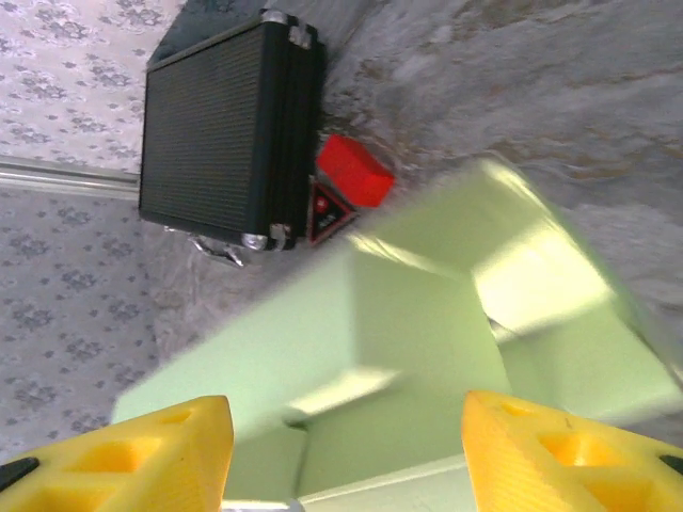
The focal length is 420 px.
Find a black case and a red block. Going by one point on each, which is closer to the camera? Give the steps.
Black case: pixel (233, 101), depth: about 38.4 cm
Red block: pixel (359, 176), depth: about 31.8 cm
Depths: 31.8 < 38.4
Answer: red block
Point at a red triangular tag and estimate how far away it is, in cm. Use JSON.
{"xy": [331, 212], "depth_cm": 37.4}
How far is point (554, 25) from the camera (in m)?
0.246
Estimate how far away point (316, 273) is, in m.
0.114
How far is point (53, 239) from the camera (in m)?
0.686
